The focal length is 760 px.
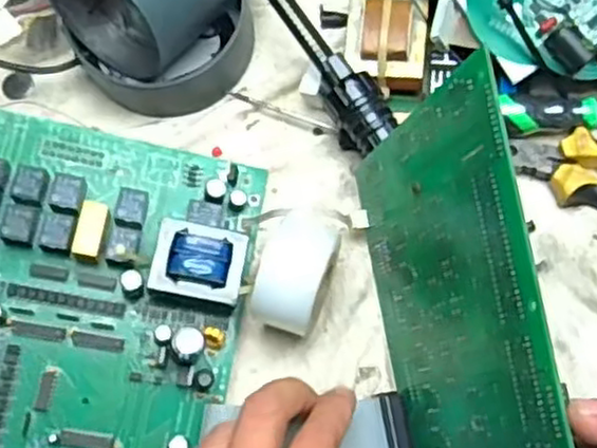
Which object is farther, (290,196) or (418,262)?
(290,196)

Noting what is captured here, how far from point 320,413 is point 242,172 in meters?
0.167

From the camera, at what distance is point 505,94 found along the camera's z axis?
0.440 m

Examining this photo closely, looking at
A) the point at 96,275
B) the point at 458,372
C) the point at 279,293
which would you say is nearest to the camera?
the point at 458,372

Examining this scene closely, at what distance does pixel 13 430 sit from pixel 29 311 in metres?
0.063

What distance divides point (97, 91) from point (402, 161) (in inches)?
8.50

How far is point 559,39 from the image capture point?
0.417 m

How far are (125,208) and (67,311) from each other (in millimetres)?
64

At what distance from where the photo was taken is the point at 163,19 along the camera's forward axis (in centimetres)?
41.6

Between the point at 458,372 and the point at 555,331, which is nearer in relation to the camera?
the point at 458,372

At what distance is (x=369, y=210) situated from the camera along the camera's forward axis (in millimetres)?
430

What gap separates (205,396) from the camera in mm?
422

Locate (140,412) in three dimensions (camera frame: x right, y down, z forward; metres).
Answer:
(-0.086, 0.103, 0.415)

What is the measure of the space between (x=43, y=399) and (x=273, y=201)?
168 millimetres

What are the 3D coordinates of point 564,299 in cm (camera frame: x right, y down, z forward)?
(15.1, 4.3, 41.7)

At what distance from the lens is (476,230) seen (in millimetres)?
317

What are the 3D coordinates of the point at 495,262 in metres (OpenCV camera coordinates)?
(0.080, 0.016, 0.303)

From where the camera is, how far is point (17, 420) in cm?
40.4

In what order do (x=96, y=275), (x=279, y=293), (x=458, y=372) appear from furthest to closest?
(x=96, y=275) → (x=279, y=293) → (x=458, y=372)

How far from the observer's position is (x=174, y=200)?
0.448 meters

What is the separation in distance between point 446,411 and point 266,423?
9.3 cm

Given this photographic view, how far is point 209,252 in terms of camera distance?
408mm
